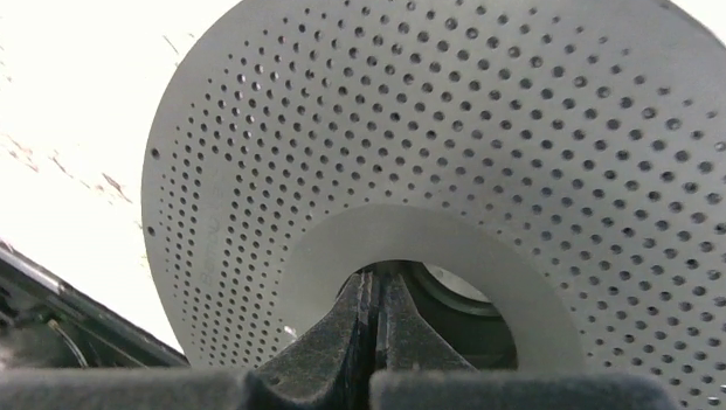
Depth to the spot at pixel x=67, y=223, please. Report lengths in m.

Depth: 0.317 m.

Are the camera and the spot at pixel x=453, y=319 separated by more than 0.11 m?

yes

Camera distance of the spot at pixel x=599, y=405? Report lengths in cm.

About 3.1 cm.

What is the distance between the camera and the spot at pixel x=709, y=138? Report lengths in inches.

Approximately 3.8 in.

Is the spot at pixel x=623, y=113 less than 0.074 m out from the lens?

no

